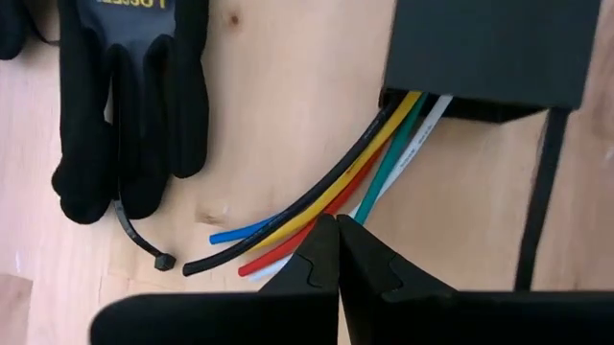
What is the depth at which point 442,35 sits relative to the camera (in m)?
0.086

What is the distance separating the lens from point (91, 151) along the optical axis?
0.131 m

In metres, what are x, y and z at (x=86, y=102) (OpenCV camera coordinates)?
(-0.095, -0.031, 0.131)

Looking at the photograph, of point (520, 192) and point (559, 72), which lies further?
point (520, 192)

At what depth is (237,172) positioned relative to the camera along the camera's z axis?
149 mm

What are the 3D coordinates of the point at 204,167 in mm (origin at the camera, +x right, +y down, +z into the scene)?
(-51, -4, 152)

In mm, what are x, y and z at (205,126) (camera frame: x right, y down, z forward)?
(-48, -23, 143)

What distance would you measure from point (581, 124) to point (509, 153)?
1.18 inches

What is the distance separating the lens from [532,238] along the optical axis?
5.01 inches

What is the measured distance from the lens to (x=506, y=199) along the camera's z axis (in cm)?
13.0

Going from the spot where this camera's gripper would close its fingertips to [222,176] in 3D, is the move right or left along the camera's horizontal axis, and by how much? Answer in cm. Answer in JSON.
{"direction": "left", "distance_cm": 5.2}

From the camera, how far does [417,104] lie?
0.127 metres

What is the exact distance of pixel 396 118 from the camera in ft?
0.418

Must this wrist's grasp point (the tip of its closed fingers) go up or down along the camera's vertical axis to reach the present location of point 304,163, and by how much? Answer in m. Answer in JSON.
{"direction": "up", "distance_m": 0.025}

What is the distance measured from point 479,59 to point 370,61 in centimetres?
6.1

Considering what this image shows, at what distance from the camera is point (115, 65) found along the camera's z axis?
14.2 centimetres

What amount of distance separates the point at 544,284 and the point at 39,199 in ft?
0.820

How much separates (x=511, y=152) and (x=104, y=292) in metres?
0.208

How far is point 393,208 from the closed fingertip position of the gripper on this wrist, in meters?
0.039

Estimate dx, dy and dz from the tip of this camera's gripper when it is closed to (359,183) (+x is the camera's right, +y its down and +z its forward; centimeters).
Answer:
(1.2, -1.6, 2.8)

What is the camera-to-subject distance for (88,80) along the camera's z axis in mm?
133

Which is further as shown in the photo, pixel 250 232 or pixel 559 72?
pixel 250 232

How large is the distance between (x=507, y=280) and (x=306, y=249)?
0.338ft

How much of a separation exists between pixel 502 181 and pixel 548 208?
21 millimetres

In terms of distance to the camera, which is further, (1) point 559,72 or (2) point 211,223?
(2) point 211,223
